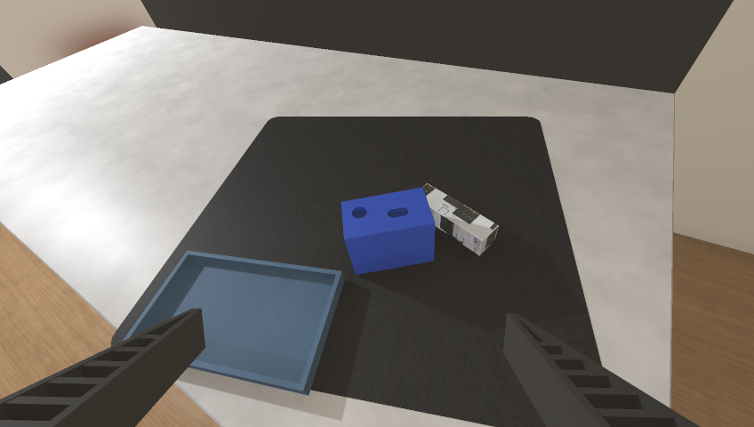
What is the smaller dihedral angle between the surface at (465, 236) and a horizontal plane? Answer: around 89°
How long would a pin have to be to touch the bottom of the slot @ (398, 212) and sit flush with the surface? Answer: around 0.8 cm
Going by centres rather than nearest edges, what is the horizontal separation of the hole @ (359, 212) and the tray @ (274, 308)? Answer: around 15.2 cm
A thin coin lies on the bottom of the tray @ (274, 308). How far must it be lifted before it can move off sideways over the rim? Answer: around 1.2 cm
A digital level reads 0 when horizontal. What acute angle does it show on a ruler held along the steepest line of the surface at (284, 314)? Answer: around 0°
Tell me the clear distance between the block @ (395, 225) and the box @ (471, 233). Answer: around 0.9 cm
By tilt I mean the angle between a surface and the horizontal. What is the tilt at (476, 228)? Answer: around 0°
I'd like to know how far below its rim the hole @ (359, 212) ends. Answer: around 1.1 cm
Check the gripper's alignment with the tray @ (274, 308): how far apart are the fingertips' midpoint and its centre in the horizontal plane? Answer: around 18.5 cm
